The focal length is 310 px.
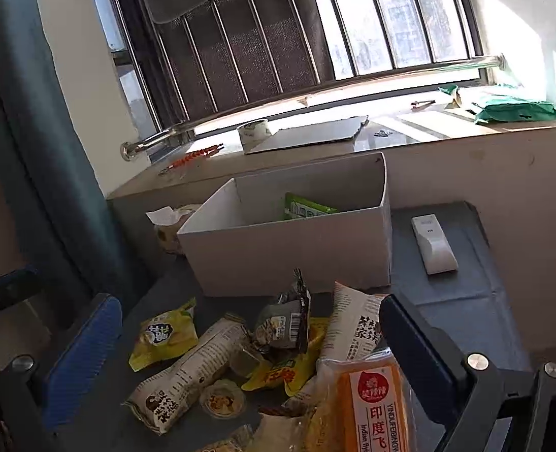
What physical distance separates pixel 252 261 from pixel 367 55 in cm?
75.9

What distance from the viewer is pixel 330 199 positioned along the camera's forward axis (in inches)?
22.24

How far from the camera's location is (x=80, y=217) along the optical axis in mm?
666

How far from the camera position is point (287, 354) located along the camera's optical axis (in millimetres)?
314

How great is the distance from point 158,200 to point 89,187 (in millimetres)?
193

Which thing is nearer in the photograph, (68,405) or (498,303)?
(68,405)

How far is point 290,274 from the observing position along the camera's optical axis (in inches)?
16.44

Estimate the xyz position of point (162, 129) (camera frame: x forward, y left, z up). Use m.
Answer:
(1.113, 0.444, 0.372)

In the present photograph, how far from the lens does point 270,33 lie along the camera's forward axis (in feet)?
2.81

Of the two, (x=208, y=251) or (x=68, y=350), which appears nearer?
(x=68, y=350)

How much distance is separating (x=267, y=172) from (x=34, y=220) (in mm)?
635

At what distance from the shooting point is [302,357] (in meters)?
0.30

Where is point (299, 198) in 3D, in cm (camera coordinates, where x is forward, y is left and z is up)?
(55.5, -3.9, 4.8)

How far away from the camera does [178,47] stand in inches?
37.25

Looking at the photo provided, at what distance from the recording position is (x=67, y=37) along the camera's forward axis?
657 millimetres

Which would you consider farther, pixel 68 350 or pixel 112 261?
pixel 112 261

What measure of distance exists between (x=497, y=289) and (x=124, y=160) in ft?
3.39

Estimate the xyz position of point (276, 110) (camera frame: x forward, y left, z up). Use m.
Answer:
(1.014, 0.001, 0.392)

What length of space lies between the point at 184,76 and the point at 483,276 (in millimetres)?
1088

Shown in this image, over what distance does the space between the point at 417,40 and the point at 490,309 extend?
80.5 centimetres

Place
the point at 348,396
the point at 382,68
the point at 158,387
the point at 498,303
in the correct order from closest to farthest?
the point at 348,396, the point at 158,387, the point at 498,303, the point at 382,68

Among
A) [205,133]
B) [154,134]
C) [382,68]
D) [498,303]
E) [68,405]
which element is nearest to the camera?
[68,405]

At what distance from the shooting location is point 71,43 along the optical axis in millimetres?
673
